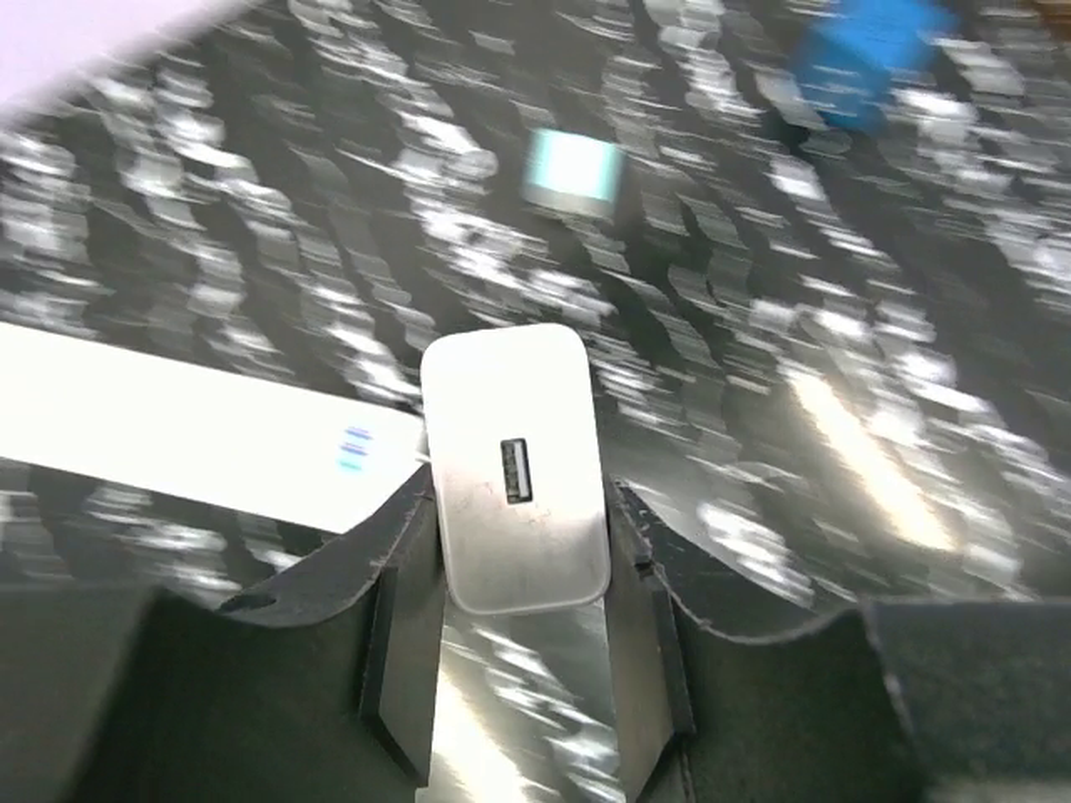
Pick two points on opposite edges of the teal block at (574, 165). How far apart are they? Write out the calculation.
Real size: about 4.9 cm
Edge pixels: (566, 211), (581, 135)
Size in the image = sqrt((581 - 566)^2 + (211 - 135)^2) = 77 px
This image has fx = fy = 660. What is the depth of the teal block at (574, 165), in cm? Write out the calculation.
Depth = focal length * real size / size in the image = 660 * 4.9 / 77 = 42.0 cm
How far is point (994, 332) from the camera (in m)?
0.448
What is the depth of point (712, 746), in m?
0.064
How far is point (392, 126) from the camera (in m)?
0.461
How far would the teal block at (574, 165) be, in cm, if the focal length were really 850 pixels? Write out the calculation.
Depth = focal length * real size / size in the image = 850 * 4.9 / 77 = 54.1 cm
